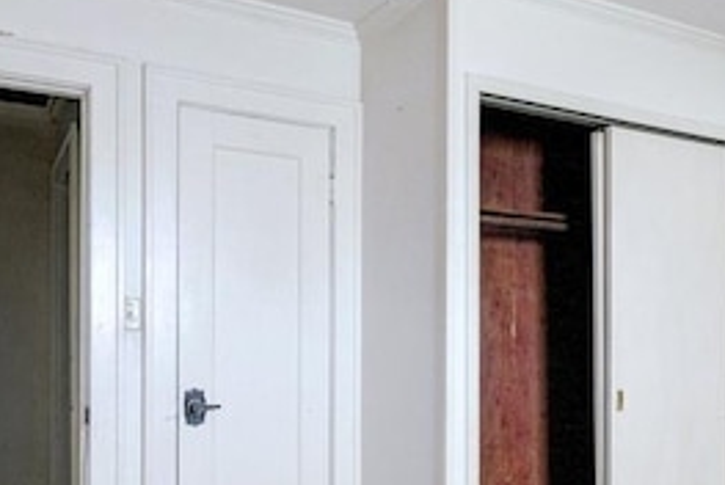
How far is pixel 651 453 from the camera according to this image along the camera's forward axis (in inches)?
135

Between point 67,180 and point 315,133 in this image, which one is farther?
point 67,180

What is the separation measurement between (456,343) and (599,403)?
0.83m

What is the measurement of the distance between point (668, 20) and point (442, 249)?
144 cm

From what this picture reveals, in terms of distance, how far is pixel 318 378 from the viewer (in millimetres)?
3493

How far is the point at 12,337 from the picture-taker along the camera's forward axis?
5.17 m

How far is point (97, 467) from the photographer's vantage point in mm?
3056

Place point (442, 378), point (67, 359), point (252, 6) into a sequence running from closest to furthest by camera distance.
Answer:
1. point (442, 378)
2. point (252, 6)
3. point (67, 359)

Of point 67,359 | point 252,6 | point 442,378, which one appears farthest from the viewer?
point 67,359

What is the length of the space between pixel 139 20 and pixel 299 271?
1.05 metres

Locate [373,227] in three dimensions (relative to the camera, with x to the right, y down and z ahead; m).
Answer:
(0.05, -0.05, 3.54)

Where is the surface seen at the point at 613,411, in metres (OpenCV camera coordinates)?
(1.02, 0.69, 3.37)

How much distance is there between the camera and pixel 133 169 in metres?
3.25

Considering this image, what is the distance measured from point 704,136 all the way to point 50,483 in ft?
12.9

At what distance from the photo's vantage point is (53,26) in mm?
3218

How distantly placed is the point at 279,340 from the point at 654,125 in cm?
176

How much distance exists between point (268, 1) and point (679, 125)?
172 cm

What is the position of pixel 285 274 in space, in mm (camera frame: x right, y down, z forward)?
(-292, 139, 3478)

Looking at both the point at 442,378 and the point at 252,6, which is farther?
the point at 252,6

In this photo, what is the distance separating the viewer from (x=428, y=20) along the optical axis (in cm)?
327

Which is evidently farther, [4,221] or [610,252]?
[4,221]

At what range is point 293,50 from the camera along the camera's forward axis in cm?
361

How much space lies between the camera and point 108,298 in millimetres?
3155
